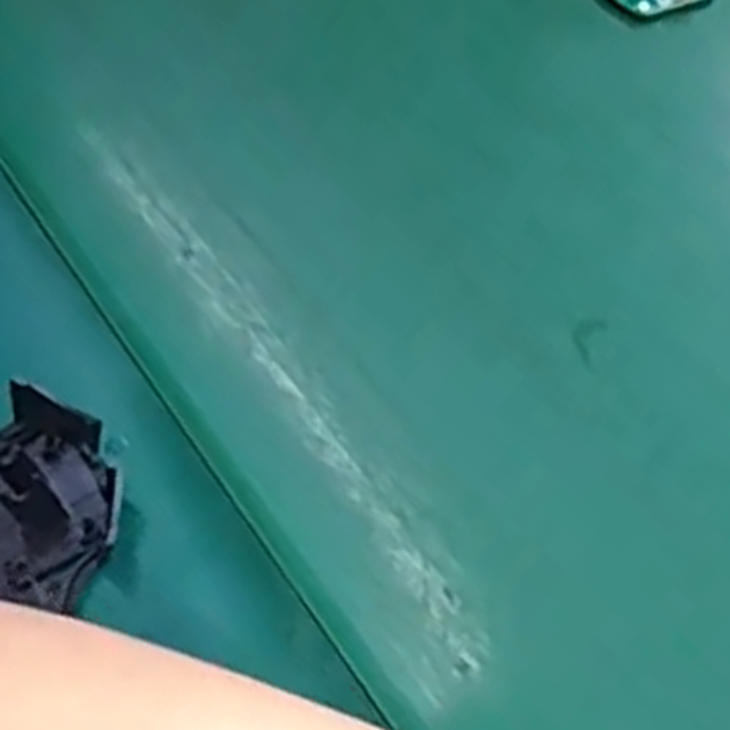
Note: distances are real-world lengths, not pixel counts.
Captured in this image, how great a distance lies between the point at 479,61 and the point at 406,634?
0.213 m

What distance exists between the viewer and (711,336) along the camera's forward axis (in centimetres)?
34.1

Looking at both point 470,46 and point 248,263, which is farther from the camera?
point 470,46

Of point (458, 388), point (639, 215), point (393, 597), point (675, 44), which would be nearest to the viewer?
point (393, 597)

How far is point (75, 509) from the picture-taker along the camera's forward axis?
0.325 m

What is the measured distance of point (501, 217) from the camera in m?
0.374

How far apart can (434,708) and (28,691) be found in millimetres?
127

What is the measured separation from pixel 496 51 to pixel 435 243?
9.0 cm

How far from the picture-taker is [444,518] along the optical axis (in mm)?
317

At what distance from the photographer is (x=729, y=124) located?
0.383 meters

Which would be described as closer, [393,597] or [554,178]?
[393,597]

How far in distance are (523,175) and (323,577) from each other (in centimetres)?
15.2

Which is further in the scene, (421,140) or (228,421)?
(421,140)

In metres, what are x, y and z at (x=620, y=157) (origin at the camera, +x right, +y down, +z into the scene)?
(0.083, -0.067, 0.384)

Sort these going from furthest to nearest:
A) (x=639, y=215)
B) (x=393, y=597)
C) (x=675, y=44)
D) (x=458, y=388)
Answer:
1. (x=675, y=44)
2. (x=639, y=215)
3. (x=458, y=388)
4. (x=393, y=597)

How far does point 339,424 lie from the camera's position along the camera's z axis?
0.332m

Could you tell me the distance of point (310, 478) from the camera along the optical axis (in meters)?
0.324

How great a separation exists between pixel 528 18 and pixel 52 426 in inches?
8.59

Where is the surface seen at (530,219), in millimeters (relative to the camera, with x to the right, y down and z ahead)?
(52, -46, 372)

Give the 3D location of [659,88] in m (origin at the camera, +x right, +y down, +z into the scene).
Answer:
(0.098, -0.092, 0.396)

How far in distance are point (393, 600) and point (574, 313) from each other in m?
0.104

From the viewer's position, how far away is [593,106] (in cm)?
39.8

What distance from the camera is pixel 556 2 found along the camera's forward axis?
0.423 m
